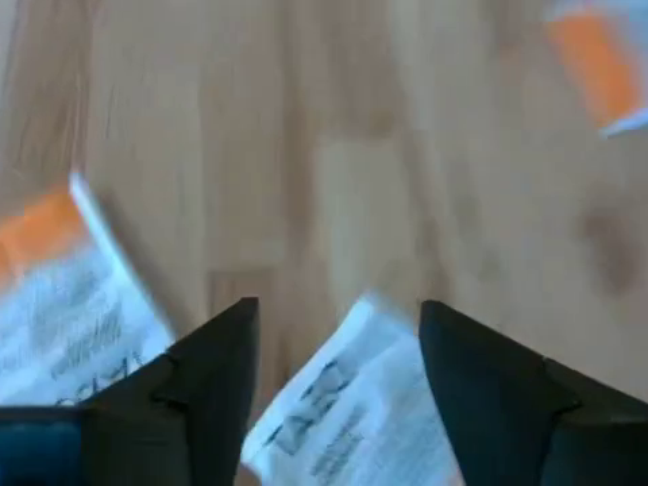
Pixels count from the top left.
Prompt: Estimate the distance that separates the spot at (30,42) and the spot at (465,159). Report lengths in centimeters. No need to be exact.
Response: 19 centimeters

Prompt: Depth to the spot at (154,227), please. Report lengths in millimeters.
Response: 158 millimeters

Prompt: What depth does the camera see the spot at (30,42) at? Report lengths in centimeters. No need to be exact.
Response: 18 centimeters

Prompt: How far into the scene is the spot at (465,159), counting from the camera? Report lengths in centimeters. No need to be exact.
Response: 18 centimeters

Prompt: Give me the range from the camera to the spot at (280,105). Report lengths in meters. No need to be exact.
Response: 0.18 meters

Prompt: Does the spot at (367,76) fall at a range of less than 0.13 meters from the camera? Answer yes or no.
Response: no

